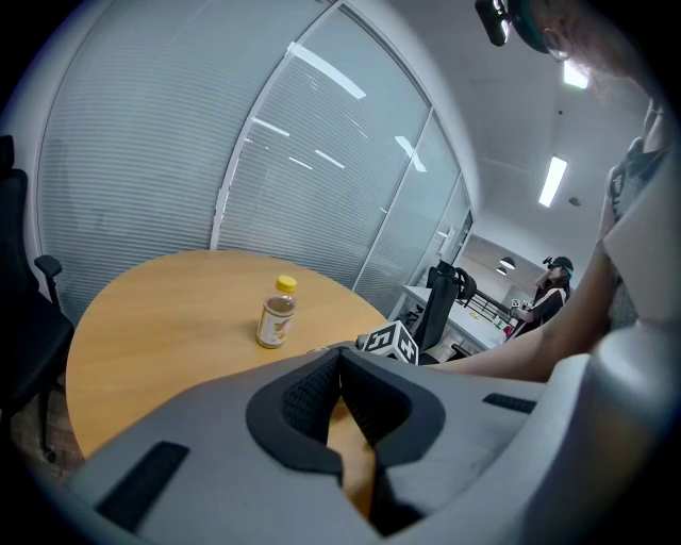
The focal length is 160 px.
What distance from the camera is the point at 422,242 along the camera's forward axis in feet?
5.97

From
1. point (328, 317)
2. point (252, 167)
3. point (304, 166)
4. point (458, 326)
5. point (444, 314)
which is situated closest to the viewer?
point (328, 317)

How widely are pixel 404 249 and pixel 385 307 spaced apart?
2.653ft

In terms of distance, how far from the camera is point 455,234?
96.42 inches

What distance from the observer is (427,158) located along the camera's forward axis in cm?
118.9

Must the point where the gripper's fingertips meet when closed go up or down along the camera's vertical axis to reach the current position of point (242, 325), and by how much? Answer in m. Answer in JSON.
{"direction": "down", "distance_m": 0.080}

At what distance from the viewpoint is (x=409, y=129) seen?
37.05 inches

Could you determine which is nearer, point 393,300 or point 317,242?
point 317,242

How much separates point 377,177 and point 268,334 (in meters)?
1.16

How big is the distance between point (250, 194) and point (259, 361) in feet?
2.41

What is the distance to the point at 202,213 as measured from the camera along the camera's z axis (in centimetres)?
58.5

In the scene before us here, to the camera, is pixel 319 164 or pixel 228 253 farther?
pixel 319 164

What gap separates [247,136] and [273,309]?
2.539 feet

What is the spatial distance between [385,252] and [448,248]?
5.859ft

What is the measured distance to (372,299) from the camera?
1.77 m

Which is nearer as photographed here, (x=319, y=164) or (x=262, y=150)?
(x=262, y=150)

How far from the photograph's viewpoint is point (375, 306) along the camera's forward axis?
6.132 ft

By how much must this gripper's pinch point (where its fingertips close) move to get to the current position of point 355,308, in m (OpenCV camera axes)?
(0.062, 0.102, 0.596)

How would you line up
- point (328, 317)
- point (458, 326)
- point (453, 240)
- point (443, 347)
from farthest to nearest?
point (453, 240)
point (443, 347)
point (458, 326)
point (328, 317)

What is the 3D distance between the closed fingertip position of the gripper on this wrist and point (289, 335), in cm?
34.7

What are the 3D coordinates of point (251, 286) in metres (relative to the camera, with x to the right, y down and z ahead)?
(-0.318, 0.048, 0.534)

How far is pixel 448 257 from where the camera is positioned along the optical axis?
284.1 centimetres

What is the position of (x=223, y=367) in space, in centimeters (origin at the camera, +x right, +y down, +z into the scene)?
(-22.7, 18.5, 24.7)

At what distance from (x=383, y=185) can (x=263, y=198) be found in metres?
0.84

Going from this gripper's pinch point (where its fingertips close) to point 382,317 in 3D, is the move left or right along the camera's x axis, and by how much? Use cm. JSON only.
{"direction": "right", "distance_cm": 18.8}

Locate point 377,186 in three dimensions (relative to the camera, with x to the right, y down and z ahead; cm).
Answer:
(26.7, -62.7, 106.3)

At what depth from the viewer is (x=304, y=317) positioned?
501 mm
